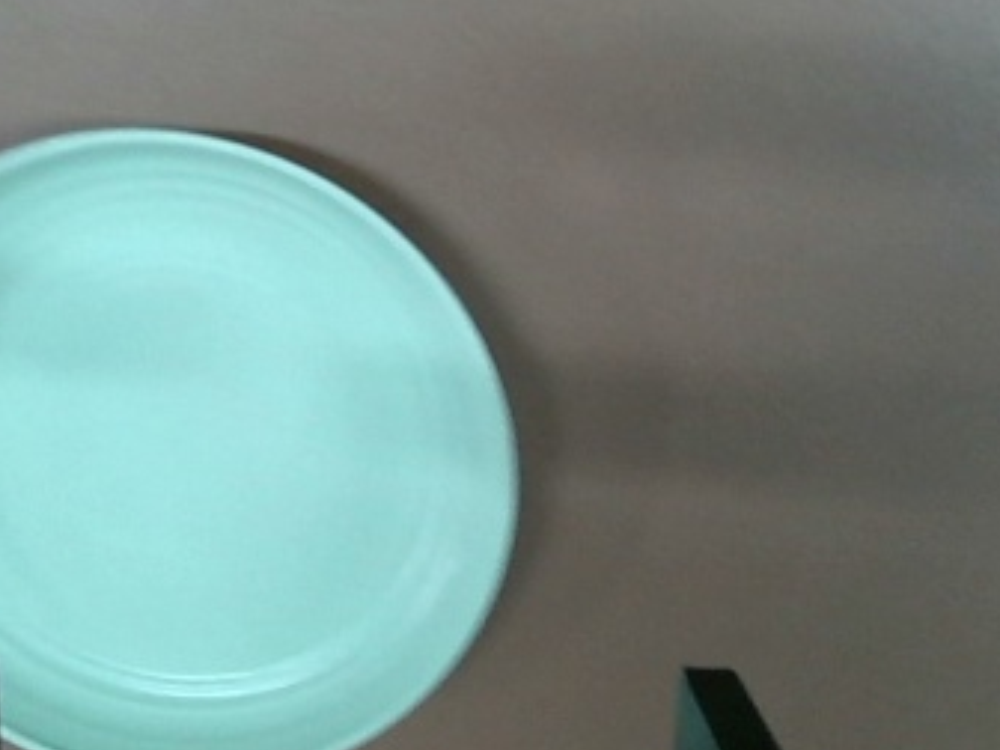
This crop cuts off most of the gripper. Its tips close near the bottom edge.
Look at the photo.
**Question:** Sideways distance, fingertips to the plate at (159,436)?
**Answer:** left: 66 millimetres

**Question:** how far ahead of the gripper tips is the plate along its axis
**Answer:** ~183 millimetres

